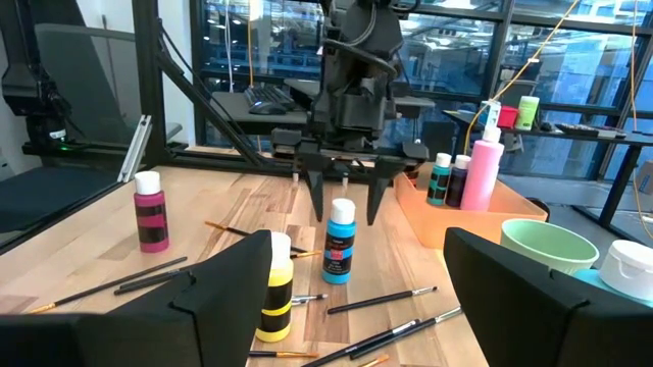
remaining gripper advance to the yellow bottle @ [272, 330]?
approximately 0.136 m
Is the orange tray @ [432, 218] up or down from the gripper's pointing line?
down
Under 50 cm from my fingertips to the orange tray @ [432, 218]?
yep
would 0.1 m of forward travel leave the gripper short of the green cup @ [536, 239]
yep
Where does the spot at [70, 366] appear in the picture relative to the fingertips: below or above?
below
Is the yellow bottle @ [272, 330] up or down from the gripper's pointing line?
down
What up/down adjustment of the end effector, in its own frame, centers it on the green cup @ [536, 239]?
down by 0.124 m
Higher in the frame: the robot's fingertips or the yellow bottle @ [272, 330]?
the robot's fingertips
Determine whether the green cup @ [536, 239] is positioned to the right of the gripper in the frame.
yep
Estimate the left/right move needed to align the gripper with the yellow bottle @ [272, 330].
left by 0.065 m
